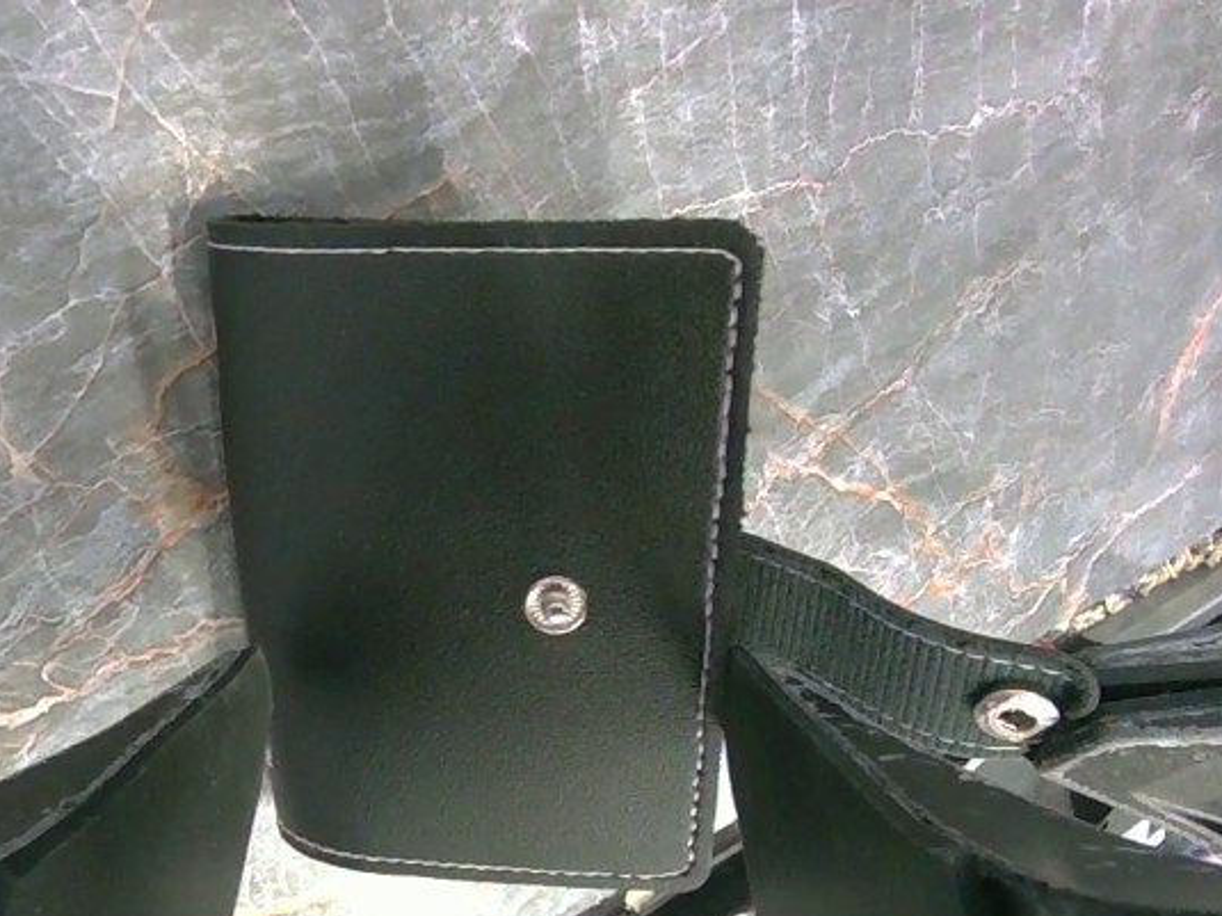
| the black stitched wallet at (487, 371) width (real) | 7.0 cm. |
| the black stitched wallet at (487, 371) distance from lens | 12.8 cm. |
